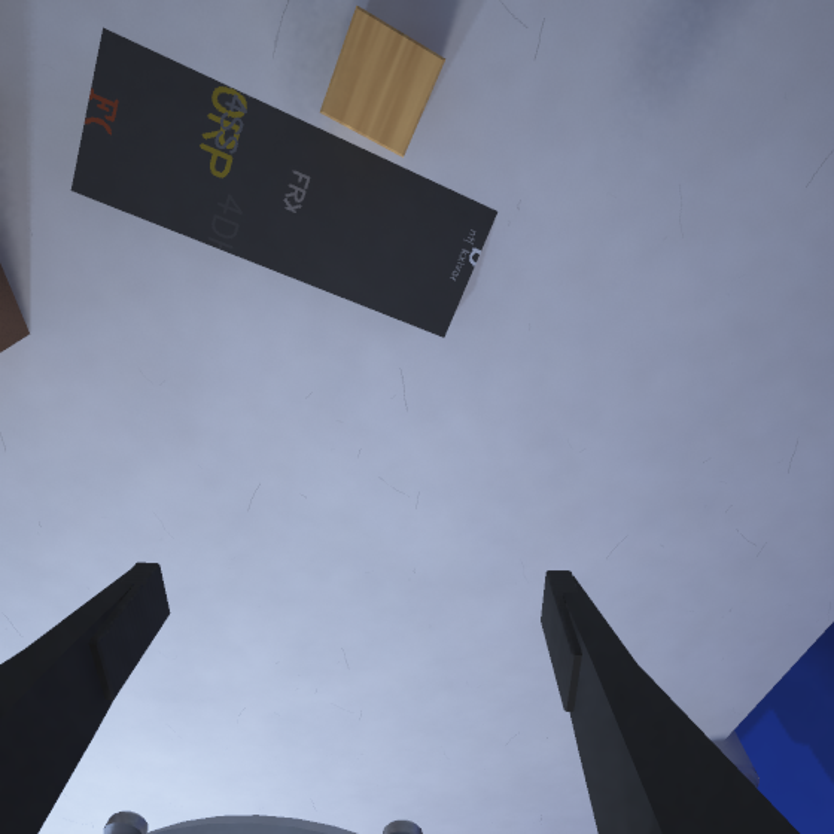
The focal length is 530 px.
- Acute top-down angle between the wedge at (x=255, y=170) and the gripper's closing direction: 23°
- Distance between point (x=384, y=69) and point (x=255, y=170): 6cm
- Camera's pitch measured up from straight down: 31°
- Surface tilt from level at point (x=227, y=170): 12°
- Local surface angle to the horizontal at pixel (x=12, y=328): 90°
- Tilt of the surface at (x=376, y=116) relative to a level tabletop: 0°
